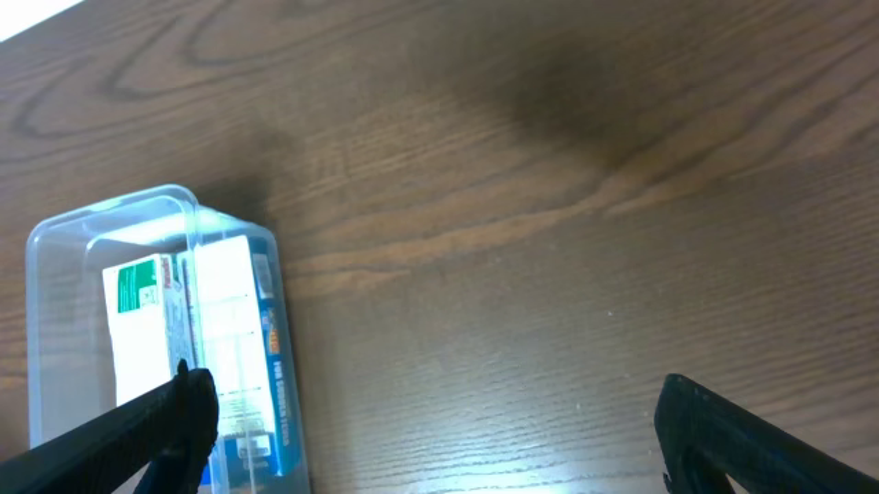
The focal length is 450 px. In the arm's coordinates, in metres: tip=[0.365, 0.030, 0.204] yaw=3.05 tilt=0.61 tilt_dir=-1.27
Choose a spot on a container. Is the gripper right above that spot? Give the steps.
Container: pixel (151, 221)
Where the gripper would land: (517, 337)
Error right in the picture ≈ -0.236 m
Error up in the picture ≈ 0.075 m
Picture right, in the arm's axes = (cos(yaw), sin(yaw)) = (cos(3.05), sin(3.05)) = (-0.996, 0.091)
Picture up, in the arm's axes = (-sin(yaw), cos(yaw)) = (-0.091, -0.996)
Move = error right × picture right + error up × picture up = -0.236 × (-0.996, 0.091) + 0.075 × (-0.091, -0.996) = (0.228, -0.096) m
Target = tip + move = (0.365, 0.030) + (0.228, -0.096) = (0.593, -0.066) m
Length of the move = √(0.228² + (-0.096)²) = 0.247 m
Lined up (within 0.02 m)? 0.247 ≥ 0.02, so no
